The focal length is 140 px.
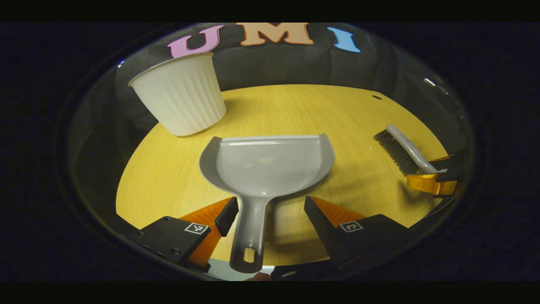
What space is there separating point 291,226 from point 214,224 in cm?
9.4

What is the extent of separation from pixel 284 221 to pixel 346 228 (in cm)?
9.2

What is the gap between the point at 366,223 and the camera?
60mm

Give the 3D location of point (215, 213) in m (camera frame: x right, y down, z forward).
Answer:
(-0.046, 0.057, 0.096)

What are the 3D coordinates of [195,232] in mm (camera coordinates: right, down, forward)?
(-46, 56, 60)

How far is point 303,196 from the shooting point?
0.523 feet

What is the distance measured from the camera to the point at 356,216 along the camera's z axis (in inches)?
3.07

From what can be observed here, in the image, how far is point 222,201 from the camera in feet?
0.397

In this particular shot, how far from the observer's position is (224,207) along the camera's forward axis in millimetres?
108

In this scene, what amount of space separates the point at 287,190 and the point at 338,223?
0.312 ft

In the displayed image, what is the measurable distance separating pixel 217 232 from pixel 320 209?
0.087 metres

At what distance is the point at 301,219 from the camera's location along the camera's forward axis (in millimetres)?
139

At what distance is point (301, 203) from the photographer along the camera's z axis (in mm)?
153

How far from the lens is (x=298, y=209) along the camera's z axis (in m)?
0.148
